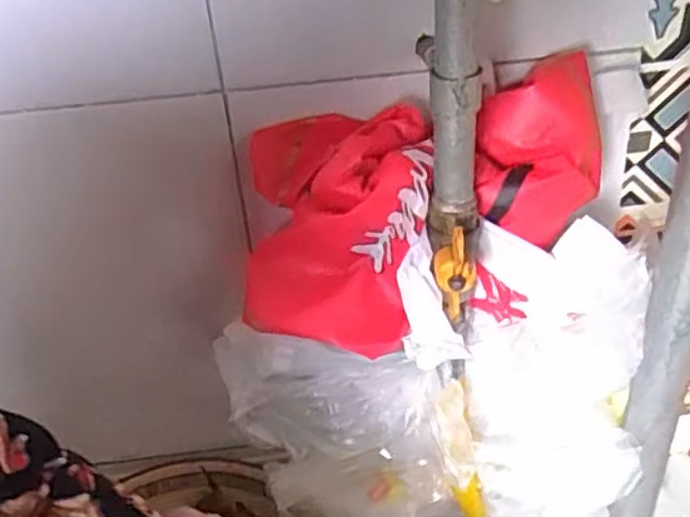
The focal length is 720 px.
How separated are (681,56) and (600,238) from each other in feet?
0.44

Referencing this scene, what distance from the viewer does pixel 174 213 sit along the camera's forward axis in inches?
18.94

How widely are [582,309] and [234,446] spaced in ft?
0.99

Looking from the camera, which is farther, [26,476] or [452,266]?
[452,266]

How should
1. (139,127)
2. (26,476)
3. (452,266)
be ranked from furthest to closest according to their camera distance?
(139,127) → (452,266) → (26,476)

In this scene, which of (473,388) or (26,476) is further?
(473,388)

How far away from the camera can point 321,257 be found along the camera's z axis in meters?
0.43

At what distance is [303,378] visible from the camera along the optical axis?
45.8cm

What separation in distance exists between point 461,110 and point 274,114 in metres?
0.13

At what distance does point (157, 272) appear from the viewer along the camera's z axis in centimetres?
50.1

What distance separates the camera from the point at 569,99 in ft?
1.31

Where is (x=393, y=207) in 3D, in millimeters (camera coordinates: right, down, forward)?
(27, -29, 399)

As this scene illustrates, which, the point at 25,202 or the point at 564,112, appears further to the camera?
the point at 25,202

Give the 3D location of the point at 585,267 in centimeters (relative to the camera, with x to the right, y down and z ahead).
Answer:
(14.4, 0.5, 43.2)

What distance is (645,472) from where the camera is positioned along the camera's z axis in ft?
1.66

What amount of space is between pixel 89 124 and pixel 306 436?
0.24m

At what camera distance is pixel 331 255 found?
42.9cm

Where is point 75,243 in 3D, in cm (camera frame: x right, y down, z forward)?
(-18.2, -1.0, 48.3)

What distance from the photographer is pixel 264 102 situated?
0.44m

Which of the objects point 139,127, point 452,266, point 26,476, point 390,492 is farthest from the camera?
point 390,492

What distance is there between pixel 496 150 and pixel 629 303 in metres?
0.13

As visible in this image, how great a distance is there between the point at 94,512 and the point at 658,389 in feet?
1.14

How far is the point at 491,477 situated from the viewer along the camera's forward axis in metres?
0.51
